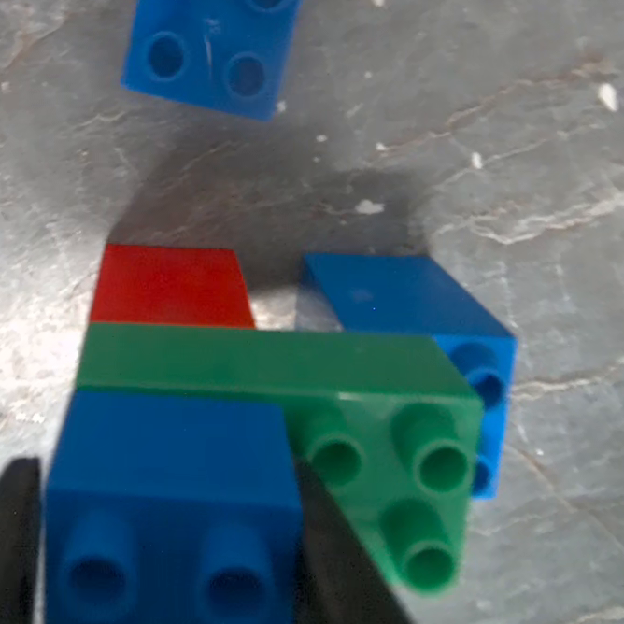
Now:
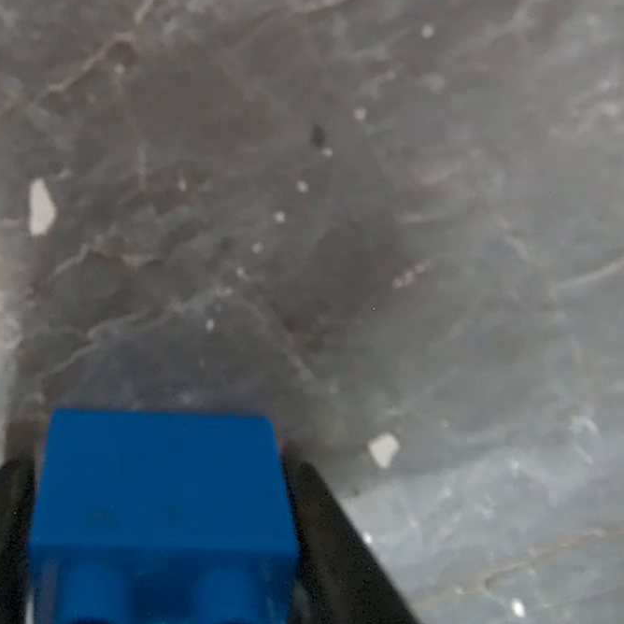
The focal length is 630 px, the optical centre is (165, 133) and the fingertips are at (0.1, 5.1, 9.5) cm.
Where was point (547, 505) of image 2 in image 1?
[490, 52]
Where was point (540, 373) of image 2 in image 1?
out of view
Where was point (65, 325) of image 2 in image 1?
out of view
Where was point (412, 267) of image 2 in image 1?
out of view
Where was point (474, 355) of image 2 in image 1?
out of view
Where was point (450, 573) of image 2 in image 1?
[426, 115]
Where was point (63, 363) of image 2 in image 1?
out of view
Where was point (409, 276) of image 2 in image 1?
out of view
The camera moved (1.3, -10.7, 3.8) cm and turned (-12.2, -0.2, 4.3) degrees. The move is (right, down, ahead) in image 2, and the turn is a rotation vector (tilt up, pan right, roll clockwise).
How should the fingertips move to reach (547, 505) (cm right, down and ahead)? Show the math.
Same point in image 1: (490, 52)
Lens distortion: small
With the camera's turn undone = (490, 52) rotated by (12.2, 0.2, -4.3) degrees = (499, -117)
Parallax in y = -117 - 505 = -622 px
Pixels from centre = -117 - 133 = -250 px
Depth = (focal length * move down - pixels from centre * move ahead) / parallax = (630 * (-10.7) - (-250) * 3.8) / (-622) = (-6741 - (-950)) / (-622) = -5791 / (-622) = 9.3 cm
Right of the camera: about 5.7 cm
Down from the camera: about 5.2 cm
Offset = (right, down, depth) - fingertips = (5.7, 5.2, 9.3) - (0.1, 5.1, 9.5) = (5.6, 0.1, -0.2) cm
If I closed now, would that point be between the fingertips? no
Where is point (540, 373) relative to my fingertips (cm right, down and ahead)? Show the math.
Same point in image 1: out of view, so can't triangulate
Depth: about 8.9 cm
Right of the camera: about 5.3 cm
Down from the camera: about 3.2 cm
Offset = (right, down, depth) - fingertips = (5.3, 3.2, 8.9) - (0.1, 5.1, 9.5) = (5.2, -1.9, -0.6) cm
If I closed now, would that point be between the fingertips? no
